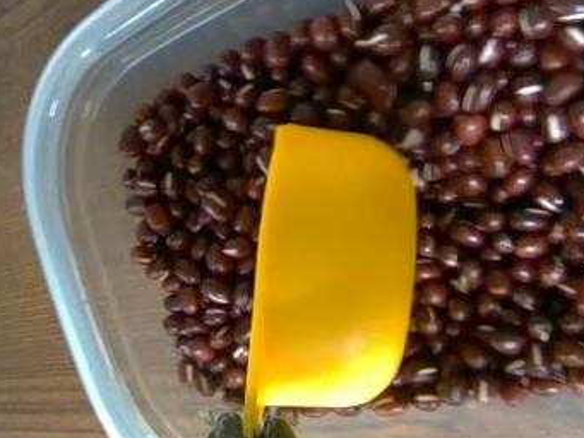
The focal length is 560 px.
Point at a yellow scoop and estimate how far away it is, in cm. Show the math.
Position in the image: (339, 209)
Opposite edges: (323, 405), (347, 133)
Apparent size = √((347 − 323)² + (405 − 133)²) = 273 px
True size ≈ 5.3 cm
Depth = focal length × true size / apparent size = 560 × 5.3 / 273 = 10.9 cm
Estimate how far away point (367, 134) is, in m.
0.119
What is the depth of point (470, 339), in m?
0.124
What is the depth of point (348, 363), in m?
0.102
